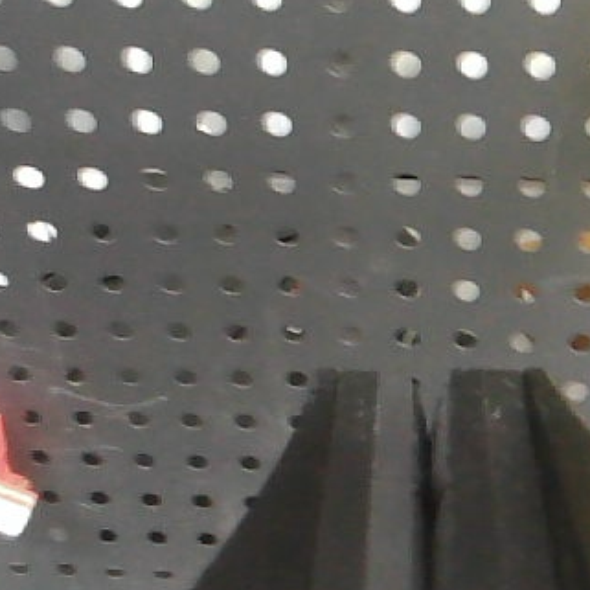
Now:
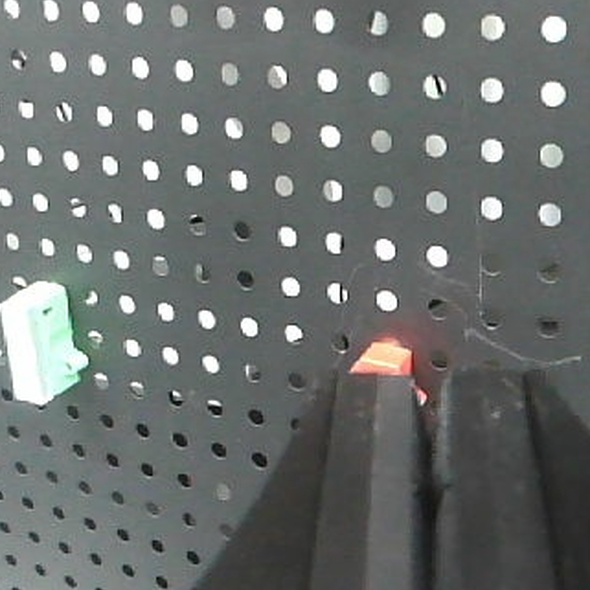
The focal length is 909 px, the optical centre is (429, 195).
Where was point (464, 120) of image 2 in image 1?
[6, 205]
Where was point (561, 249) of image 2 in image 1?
[129, 311]
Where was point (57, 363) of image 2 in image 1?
out of view
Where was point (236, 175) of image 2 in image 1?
out of view
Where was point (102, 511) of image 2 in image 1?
out of view
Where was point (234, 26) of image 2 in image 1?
out of view
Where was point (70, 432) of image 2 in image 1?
out of view
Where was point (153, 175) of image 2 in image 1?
out of view
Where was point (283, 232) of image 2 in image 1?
out of view
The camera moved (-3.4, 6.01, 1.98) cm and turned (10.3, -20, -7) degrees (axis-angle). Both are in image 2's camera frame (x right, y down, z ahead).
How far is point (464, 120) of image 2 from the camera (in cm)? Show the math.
Match in image 1: (6, 205)
Lens distortion: small
With the camera's turn undone = (6, 205) rotated by (-10.3, 20, 7) degrees = (339, 334)
Parallax in y = 334 − 120 = 214 px
Pixels from centre = 334 − 195 = 139 px
Depth = (focal length × move down − pixels from centre × move ahead) / parallax = (909 × 6.01 − 139 × 1.98) / 214 = (5463.09 − 275.22) / 214 = 5187.87 / 214 = 24.2 cm
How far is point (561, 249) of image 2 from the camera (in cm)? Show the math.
Match in image 1: (129, 311)
Lens distortion: small
With the camera's turn undone = (129, 311) rotated by (-10.3, 20, 7) degrees = (430, 455)
Parallax in y = 455 − 249 = 206 px
Pixels from centre = 455 − 195 = 260 px
Depth = (focal length × move down − pixels from centre × move ahead) / parallax = (909 × 6.01 − 260 × 1.98) / 206 = (5463.09 − 514.8) / 206 = 4948.29 / 206 = 24.0 cm
